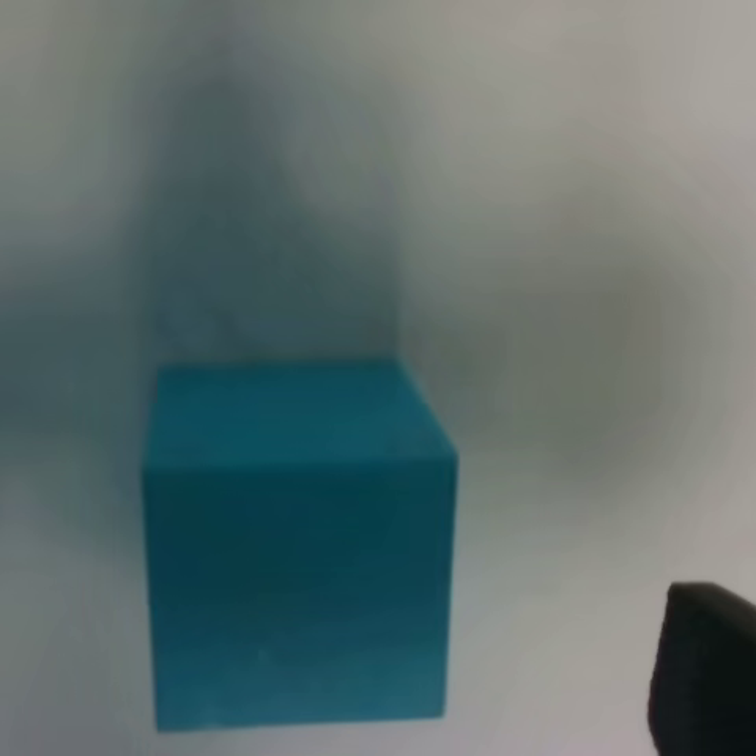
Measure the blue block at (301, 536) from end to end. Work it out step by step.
True span ≈ 5.5 cm
Endpoints: (296, 365), (308, 722)
Apparent span = √((308 - 296)² + (722 - 365)²) = 357 px
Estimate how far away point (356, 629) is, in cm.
12.8
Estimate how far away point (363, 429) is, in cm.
13.2
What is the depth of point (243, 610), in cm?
12.7
